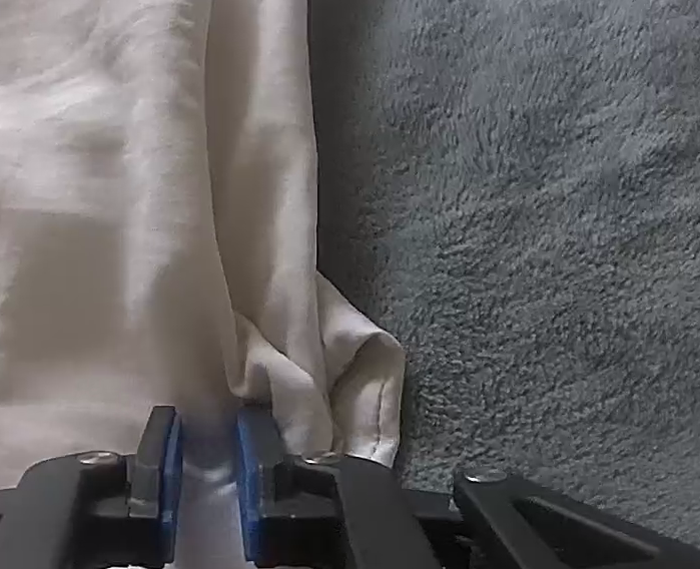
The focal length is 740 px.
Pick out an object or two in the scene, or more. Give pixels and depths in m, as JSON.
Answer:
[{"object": "blanket", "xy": [618, 162], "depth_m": 0.163}]

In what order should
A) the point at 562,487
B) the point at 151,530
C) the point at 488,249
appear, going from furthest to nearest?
the point at 488,249 > the point at 562,487 > the point at 151,530

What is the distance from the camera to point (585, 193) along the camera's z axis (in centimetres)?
16.1

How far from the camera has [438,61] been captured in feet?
0.630

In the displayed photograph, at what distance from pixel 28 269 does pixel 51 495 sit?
0.107m

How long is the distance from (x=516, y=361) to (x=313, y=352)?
0.135ft

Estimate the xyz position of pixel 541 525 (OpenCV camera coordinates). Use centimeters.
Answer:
(2.3, 2.8, 8.2)

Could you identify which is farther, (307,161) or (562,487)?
(307,161)

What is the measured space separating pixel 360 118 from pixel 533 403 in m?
0.086

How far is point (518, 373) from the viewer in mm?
146

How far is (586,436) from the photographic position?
0.444 feet

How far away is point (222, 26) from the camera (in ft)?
0.637

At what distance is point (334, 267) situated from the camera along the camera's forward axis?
0.168m

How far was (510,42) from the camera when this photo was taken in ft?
0.621

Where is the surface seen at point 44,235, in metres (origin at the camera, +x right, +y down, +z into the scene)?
(-0.076, -0.012, 0.175)

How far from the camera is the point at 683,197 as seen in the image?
0.505ft

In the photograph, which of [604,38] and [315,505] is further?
[604,38]

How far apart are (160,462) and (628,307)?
0.318 ft
